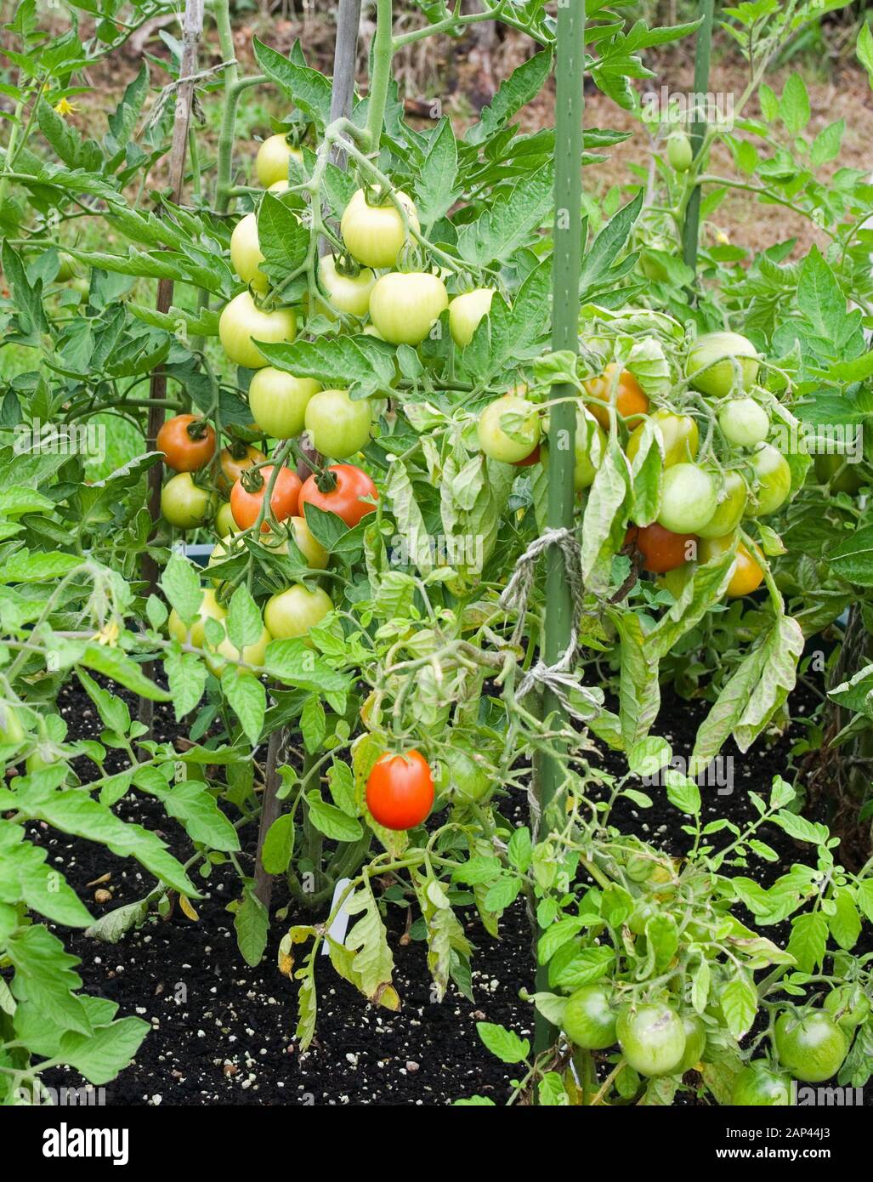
**Question:** From the camera, how far is the red tomato at (x=400, y=790)? Measure in feet. No need to be exact.
**Answer:** 5 ft

**Question:** Let me check the distance from the green tomato at (x=377, y=230) to the cluster of green tomatoes at (x=688, y=453).
a: 2 ft
b: 1 ft
**Answer:** b

**Question:** What's the distance to the cluster of green tomatoes at (x=688, y=453) from the camera position?
a: 1 ft
b: 5 ft
c: 2 ft
d: 3 ft
**Answer:** b

